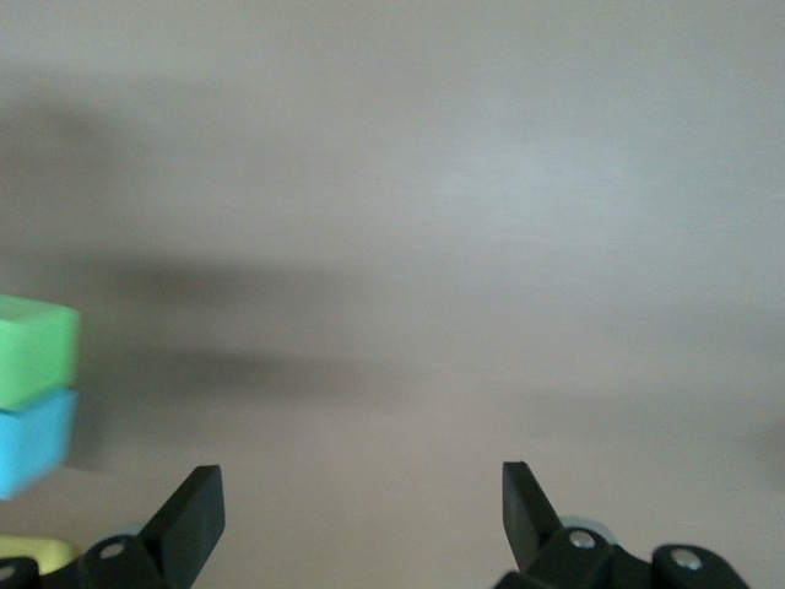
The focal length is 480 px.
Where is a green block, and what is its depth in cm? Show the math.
Position in the image: (39, 331)
Edges: (39, 302), (39, 394)
Span in the image = 394 − 302 = 92 px
Actual span ≈ 6.8 cm
Depth = focal length × actual span ÷ span in the image = 480 × 6.8 ÷ 92 = 35.5 cm
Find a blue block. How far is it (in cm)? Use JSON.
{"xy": [37, 430], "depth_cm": 34.9}
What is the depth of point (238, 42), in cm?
34.0
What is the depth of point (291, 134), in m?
0.350
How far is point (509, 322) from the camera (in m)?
0.377
